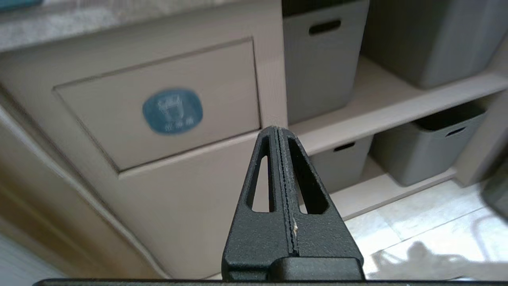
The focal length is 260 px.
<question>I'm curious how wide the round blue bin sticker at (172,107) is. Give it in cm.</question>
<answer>9.9cm.</answer>
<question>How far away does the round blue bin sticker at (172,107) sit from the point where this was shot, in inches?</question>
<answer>17.5in.</answer>
